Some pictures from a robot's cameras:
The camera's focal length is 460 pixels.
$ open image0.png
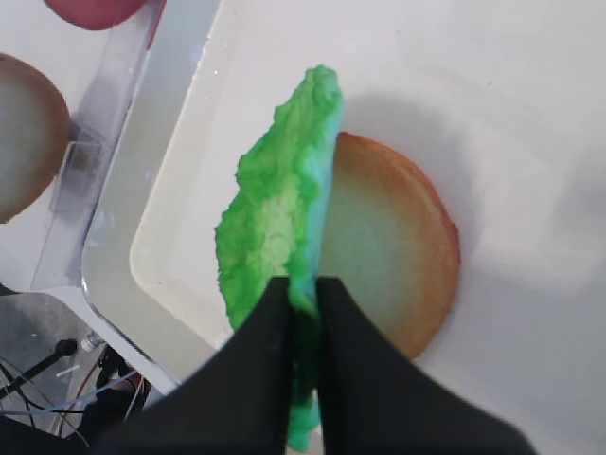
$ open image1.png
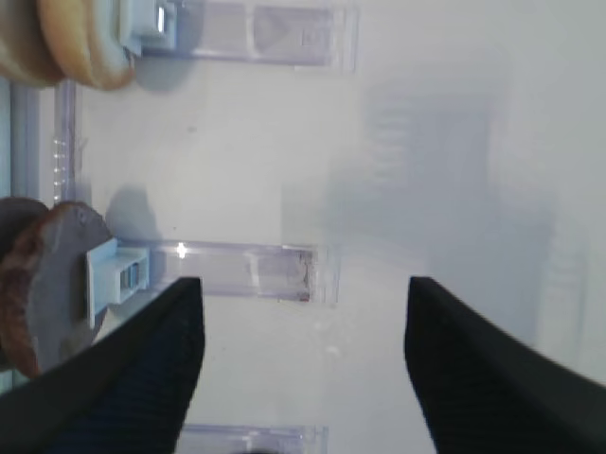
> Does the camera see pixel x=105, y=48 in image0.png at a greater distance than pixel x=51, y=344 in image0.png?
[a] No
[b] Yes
a
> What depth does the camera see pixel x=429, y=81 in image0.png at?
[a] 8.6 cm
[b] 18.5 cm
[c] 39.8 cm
b
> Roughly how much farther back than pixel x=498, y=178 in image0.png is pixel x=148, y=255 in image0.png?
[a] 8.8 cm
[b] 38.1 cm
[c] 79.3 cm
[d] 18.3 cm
a
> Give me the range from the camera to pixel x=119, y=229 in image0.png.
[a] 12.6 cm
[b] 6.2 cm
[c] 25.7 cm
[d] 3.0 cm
c
